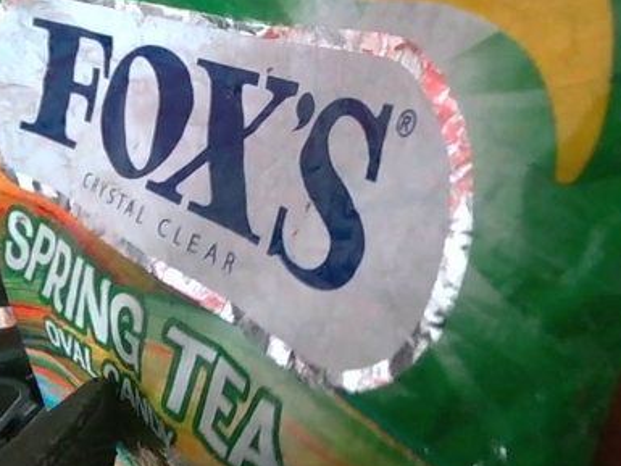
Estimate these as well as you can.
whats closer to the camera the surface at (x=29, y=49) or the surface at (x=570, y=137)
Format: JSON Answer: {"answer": "surface at (x=570, y=137)"}
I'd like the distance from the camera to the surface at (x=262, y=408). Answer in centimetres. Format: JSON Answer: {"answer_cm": 7.4}
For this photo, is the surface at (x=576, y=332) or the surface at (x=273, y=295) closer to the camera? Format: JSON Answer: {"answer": "surface at (x=576, y=332)"}
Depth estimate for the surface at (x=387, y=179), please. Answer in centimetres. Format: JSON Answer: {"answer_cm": 6.5}
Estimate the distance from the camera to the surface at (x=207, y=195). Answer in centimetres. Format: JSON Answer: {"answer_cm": 8.2}
